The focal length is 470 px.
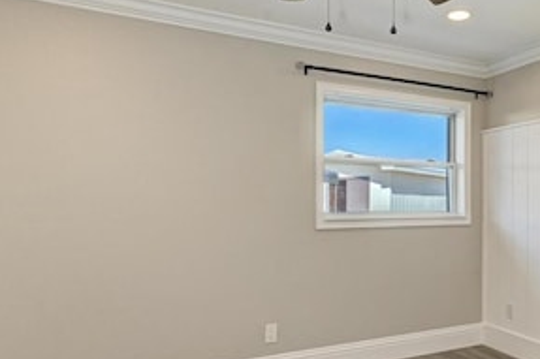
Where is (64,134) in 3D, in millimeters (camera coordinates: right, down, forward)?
(-1149, -263, 3227)

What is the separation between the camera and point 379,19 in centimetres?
320

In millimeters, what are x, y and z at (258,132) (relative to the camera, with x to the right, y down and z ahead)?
(-27, -336, 3511)

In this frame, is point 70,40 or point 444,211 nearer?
point 70,40

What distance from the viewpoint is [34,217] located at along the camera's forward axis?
317cm

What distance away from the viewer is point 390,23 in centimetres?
324

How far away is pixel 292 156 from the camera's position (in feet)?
11.7

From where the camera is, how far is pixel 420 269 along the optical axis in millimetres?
3782

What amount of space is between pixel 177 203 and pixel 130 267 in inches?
19.3

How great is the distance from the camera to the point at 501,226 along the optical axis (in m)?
3.74

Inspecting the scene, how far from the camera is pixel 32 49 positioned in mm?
3202

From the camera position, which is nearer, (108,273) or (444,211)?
(108,273)

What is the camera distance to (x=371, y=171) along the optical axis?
150 inches

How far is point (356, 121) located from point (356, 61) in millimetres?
480

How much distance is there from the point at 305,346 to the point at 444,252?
4.72 ft

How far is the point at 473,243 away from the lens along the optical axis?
3.93 meters

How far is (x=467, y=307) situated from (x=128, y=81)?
3223mm

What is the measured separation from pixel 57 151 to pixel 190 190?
0.78 meters

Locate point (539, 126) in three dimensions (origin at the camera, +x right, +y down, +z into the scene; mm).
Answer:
(2184, -435, 3368)

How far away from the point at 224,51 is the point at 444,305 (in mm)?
2727
